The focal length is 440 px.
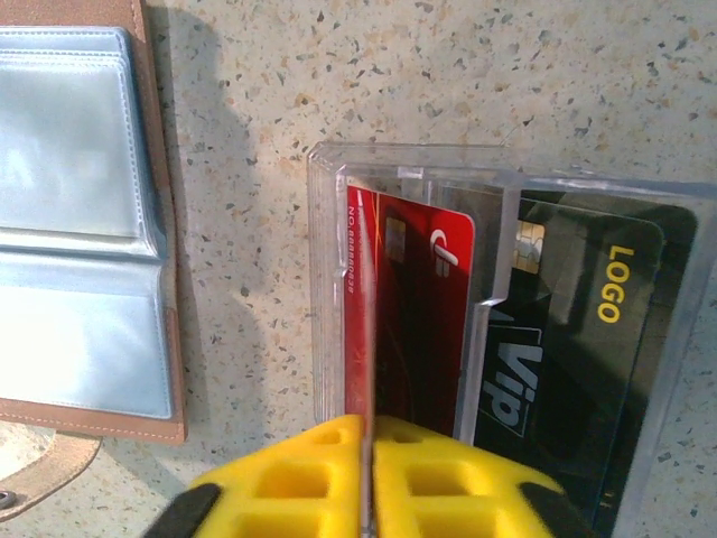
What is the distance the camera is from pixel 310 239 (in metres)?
0.143

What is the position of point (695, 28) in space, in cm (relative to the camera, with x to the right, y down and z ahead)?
(8.7, -6.4, 11.3)

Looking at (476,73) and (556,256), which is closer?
(556,256)

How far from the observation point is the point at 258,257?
15.2cm

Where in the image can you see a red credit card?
(361, 336)

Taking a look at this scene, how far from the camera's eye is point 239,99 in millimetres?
135

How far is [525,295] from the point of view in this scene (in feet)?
0.325

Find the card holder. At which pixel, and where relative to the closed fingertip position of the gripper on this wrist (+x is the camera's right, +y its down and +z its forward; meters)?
(78, 225), offset (-0.094, -0.050, 0.050)

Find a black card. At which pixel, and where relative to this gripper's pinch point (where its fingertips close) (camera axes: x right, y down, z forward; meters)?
(583, 359), offset (0.045, -0.017, -0.002)

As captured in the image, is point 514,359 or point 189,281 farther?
point 189,281

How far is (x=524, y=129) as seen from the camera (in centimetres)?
12.7

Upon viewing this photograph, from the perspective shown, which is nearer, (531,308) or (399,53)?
(531,308)

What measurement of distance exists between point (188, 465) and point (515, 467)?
166mm

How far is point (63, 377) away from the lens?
0.167 metres

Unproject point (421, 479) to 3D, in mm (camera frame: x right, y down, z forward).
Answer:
(10, 34, 71)

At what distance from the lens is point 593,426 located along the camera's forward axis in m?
0.091

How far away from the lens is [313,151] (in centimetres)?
13.5

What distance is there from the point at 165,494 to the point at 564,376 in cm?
18.6

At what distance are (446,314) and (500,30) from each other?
0.265 feet

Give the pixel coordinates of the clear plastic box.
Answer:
(325, 280)

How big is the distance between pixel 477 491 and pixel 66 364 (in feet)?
0.535
